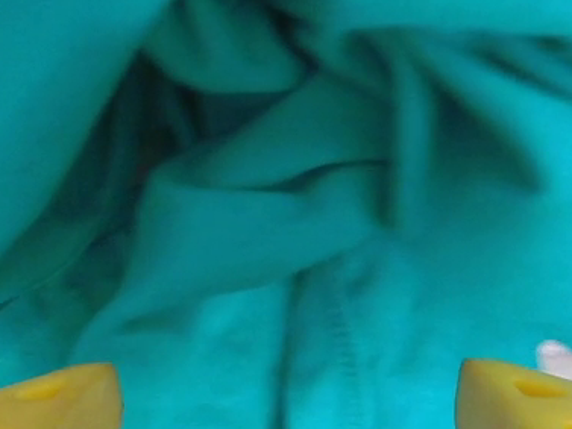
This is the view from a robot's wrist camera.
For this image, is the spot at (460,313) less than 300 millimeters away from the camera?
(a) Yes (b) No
a
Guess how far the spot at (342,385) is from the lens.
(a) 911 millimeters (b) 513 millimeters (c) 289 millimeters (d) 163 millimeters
d
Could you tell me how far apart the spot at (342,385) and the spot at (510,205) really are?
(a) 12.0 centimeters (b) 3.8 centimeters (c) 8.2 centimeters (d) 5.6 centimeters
c
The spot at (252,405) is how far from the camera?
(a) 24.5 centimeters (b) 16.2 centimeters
b
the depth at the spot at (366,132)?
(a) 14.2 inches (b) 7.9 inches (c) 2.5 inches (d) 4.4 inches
d
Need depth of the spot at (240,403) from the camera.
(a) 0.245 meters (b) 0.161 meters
b
